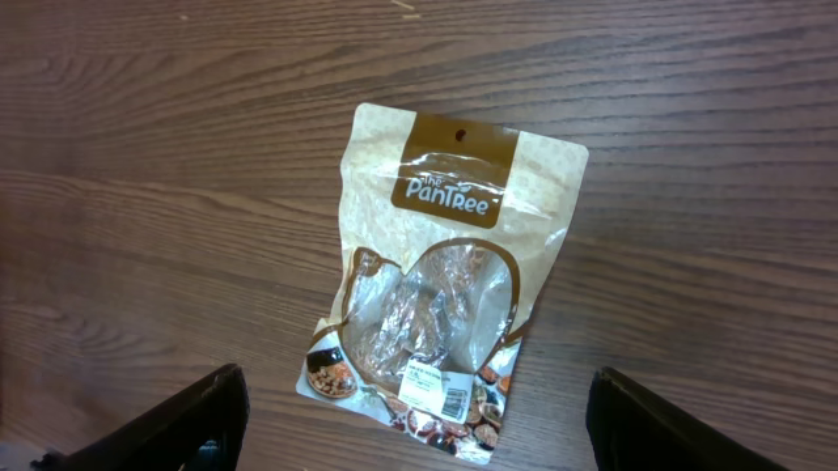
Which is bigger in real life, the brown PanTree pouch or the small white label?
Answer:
The brown PanTree pouch.
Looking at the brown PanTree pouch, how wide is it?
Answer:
14.1 centimeters.
